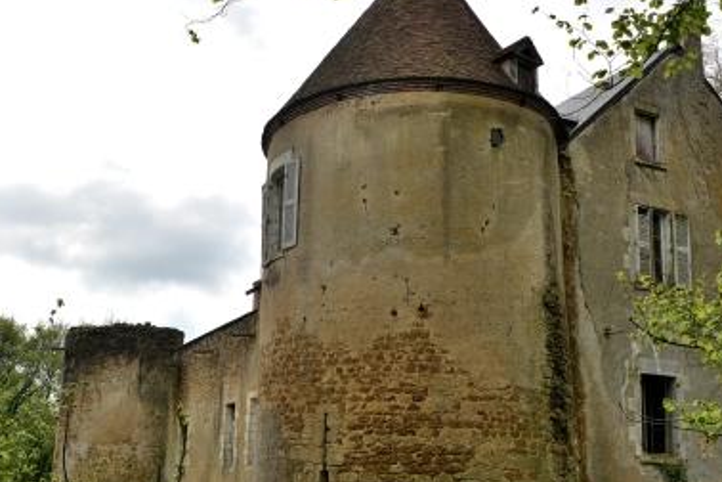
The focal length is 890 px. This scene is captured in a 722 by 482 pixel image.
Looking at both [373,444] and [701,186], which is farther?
[701,186]

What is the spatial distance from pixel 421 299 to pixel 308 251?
5.67ft

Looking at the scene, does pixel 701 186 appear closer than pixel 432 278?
No

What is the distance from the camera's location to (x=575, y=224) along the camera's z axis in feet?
43.3

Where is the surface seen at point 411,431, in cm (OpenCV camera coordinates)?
(59, 221, 1030)

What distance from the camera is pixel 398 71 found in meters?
11.6

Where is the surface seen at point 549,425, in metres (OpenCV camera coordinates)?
(2.32, 2.27, 10.95)

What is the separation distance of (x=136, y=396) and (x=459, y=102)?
13.4 m

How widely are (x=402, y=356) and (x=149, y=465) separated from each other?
12.7 metres

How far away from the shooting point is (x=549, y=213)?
12.1 metres

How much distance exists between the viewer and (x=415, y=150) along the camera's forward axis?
11287mm

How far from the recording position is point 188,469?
66.5ft

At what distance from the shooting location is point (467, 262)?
10996 millimetres

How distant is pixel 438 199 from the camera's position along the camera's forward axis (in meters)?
11.1

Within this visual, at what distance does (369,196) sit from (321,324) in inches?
67.7

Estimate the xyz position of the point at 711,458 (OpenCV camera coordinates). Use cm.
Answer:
(540, 334, 1372)

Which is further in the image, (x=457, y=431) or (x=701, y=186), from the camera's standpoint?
(x=701, y=186)

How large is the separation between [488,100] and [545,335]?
3.13m

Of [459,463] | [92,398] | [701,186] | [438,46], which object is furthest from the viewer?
[92,398]

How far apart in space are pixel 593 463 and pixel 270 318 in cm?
489

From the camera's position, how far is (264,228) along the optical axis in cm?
1287

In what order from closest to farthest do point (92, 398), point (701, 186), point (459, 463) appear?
1. point (459, 463)
2. point (701, 186)
3. point (92, 398)

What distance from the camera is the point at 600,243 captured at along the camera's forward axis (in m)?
13.4
